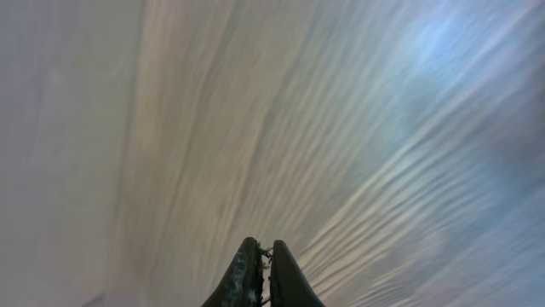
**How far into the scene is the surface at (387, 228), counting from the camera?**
Approx. 237mm.

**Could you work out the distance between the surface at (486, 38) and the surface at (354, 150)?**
Approx. 115mm.

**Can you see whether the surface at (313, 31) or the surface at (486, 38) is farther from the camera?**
The surface at (313, 31).

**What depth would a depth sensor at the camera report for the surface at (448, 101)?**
Approx. 188mm.

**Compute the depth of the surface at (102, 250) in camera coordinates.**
Approx. 721mm.

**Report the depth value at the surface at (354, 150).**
Approx. 239mm.

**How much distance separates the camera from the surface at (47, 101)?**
Approx. 384mm.

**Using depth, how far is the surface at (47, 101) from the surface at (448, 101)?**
Approx. 479mm.

